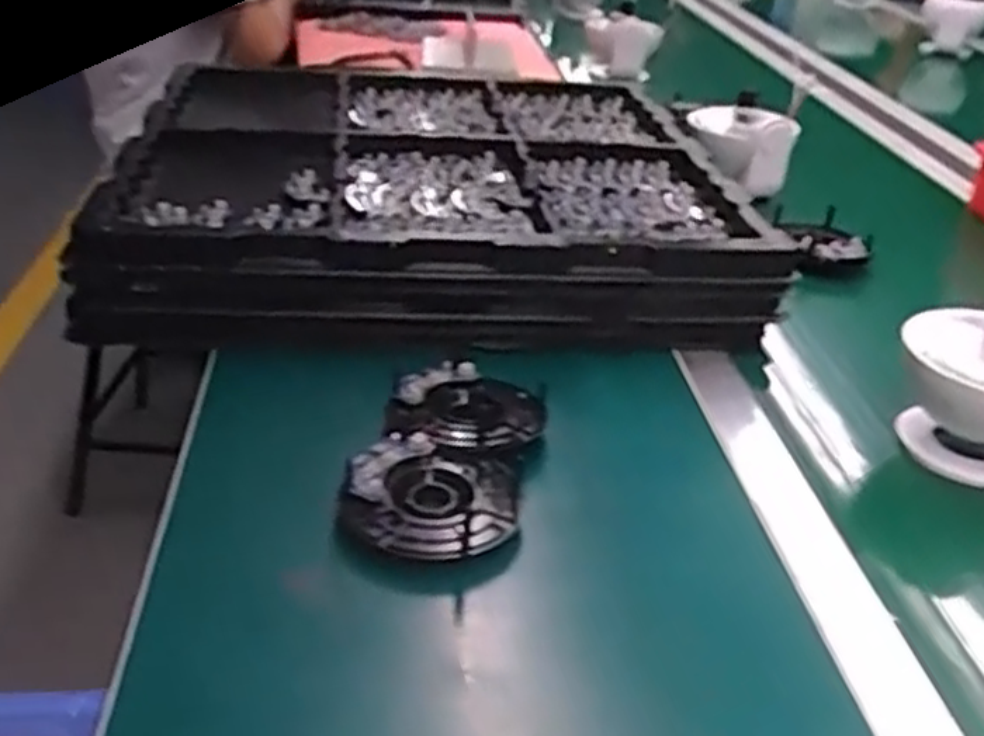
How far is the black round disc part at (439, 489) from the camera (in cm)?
56.8
